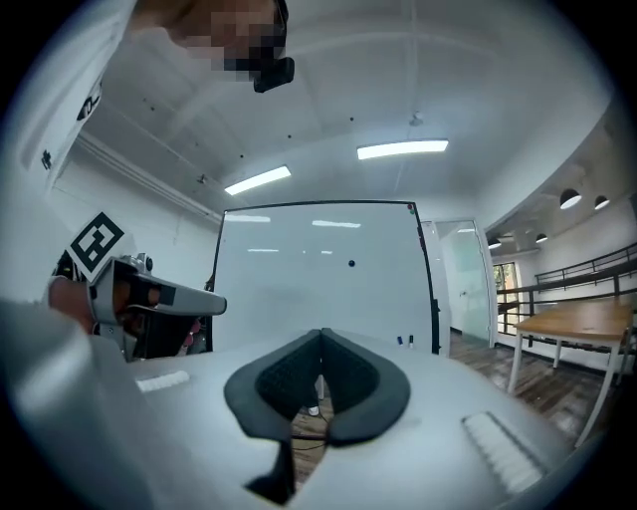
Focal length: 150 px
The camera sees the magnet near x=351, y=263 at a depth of 27.7 inches.
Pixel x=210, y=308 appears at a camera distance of 5.5 inches.
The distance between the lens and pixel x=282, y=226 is 30.5 inches.
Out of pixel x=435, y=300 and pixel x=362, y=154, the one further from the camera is pixel x=362, y=154.
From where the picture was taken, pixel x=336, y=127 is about 75.7 inches away.
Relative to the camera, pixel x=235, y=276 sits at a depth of 28.4 inches.
